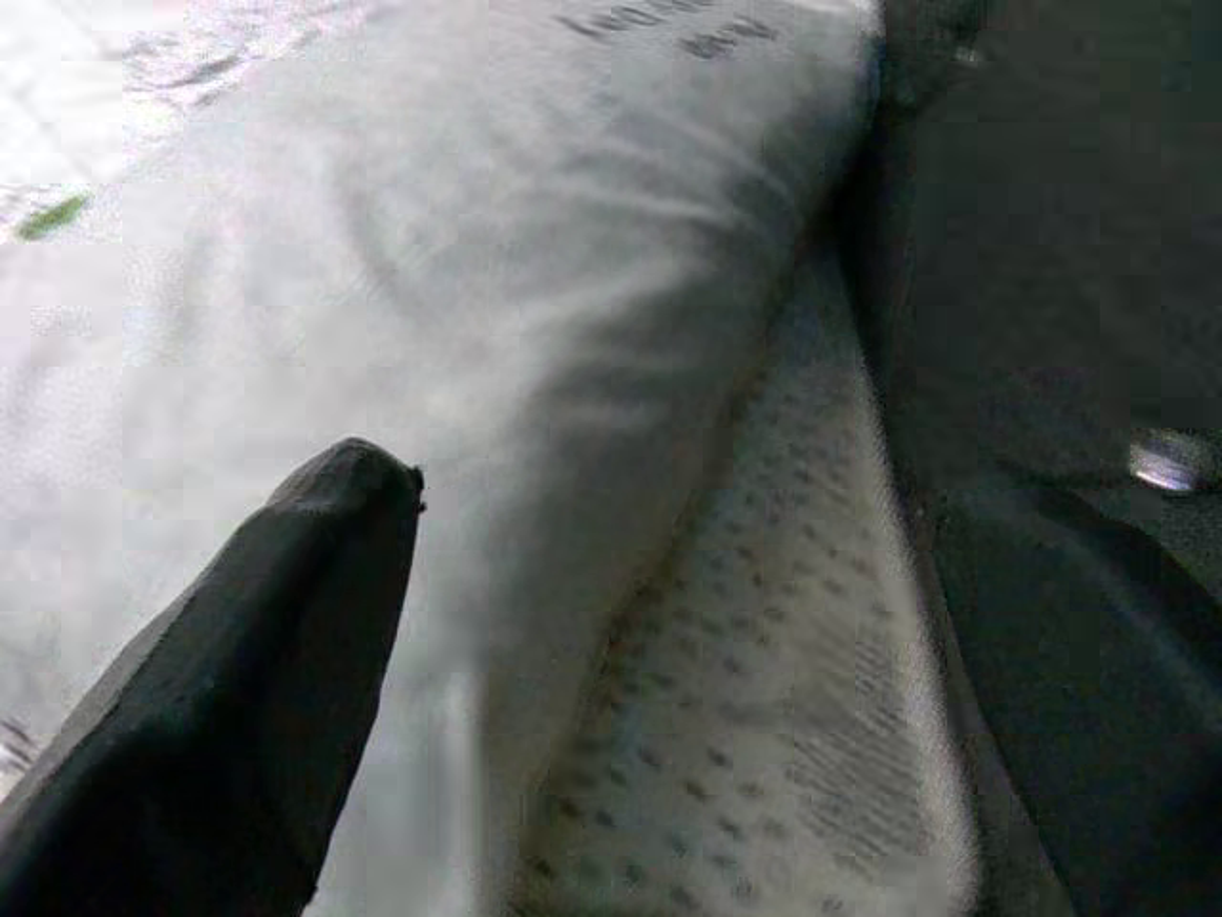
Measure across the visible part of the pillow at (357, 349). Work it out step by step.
Real span ≈ 26.1 cm
Edges: (81, 217), (684, 506)
Span in the image = √((684 − 81)² + (506 − 217)²) = 669 px
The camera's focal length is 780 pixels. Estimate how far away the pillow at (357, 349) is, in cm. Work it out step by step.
Depth = focal length × real span ÷ span in the image = 780 × 26.1 ÷ 669 = 30.4 cm
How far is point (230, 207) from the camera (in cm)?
28.5
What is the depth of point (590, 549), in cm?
25.9
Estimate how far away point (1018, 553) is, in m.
0.083
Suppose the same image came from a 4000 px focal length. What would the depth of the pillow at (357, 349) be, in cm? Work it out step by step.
Depth = focal length × real span ÷ span in the image = 4000 × 26.1 ÷ 669 = 156.1 cm
